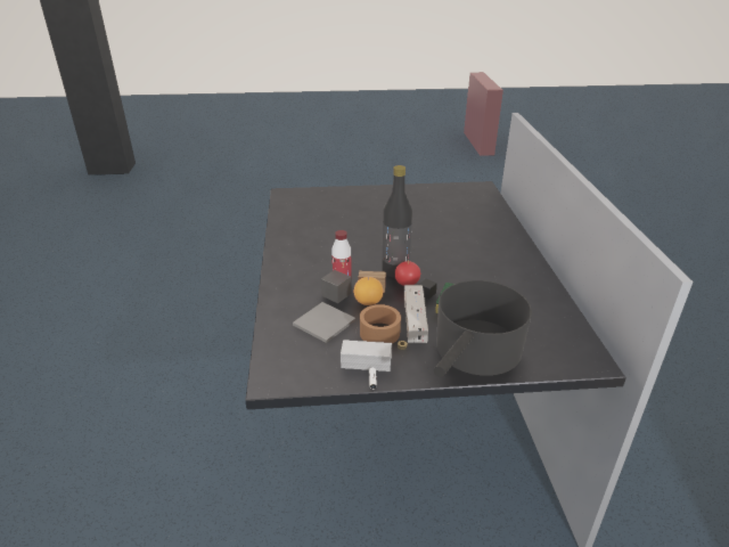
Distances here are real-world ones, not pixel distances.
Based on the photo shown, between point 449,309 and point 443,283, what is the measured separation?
19.5 cm

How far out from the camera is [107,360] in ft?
7.302

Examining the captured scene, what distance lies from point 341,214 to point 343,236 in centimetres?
44.1

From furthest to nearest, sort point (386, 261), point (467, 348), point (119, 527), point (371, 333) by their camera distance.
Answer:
point (119, 527), point (386, 261), point (371, 333), point (467, 348)

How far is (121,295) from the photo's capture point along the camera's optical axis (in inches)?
102.25

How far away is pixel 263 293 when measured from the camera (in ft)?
4.835

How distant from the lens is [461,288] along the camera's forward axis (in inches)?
52.05

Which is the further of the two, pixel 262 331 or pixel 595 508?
pixel 595 508

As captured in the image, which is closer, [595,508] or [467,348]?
[467,348]

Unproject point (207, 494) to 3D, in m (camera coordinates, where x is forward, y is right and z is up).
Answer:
(1.722, -0.475, -0.669)

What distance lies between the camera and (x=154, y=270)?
2.777 m

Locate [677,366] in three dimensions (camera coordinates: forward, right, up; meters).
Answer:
(2.210, 1.217, -0.361)

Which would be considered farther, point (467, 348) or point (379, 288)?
point (379, 288)

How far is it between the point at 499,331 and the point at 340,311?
385 mm

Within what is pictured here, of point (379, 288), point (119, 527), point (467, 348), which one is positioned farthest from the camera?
point (119, 527)

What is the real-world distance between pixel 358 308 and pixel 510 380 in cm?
41.5

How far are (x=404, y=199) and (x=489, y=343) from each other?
0.453 metres

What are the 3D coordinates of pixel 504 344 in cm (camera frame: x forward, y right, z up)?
(117.4, 28.9, -14.7)

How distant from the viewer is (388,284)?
1.512 meters

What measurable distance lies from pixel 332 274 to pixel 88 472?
1058 mm

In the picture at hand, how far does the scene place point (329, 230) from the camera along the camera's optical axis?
5.776ft

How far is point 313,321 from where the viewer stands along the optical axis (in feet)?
4.459

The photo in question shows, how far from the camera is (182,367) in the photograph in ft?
7.199
